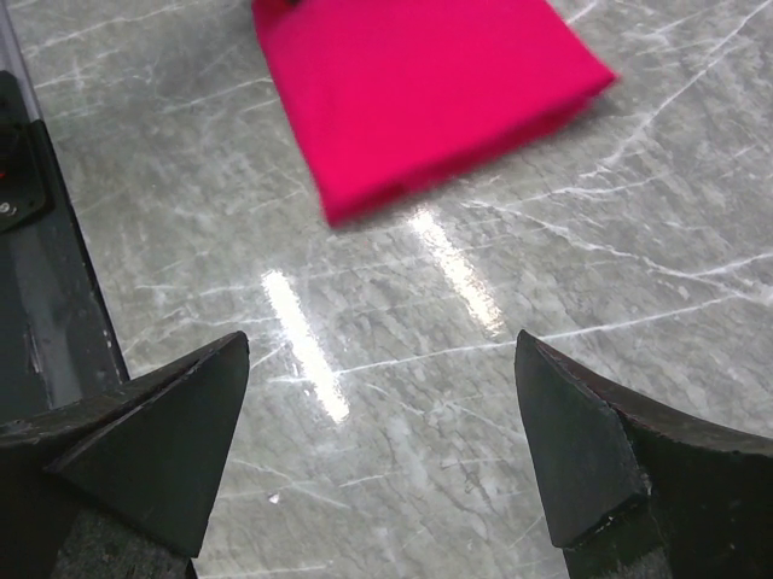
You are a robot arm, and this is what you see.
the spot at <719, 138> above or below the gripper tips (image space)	above
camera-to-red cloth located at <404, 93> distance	394 mm
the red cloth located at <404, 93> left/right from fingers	10 mm to the right
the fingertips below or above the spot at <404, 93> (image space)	below
